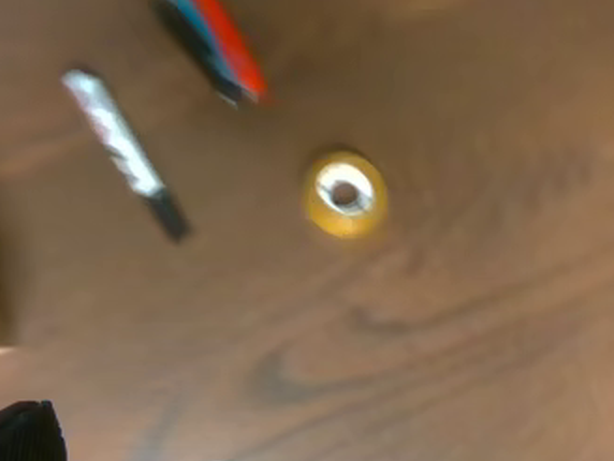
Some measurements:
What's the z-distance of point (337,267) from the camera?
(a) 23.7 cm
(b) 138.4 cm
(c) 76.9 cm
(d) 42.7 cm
(d)
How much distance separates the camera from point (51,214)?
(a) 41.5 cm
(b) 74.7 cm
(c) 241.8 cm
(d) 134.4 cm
(a)
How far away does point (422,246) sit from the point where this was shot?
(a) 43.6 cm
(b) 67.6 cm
(a)
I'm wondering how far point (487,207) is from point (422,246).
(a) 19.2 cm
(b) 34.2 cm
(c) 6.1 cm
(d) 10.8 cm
(c)
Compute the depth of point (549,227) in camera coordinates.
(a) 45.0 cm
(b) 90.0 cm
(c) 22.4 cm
(a)
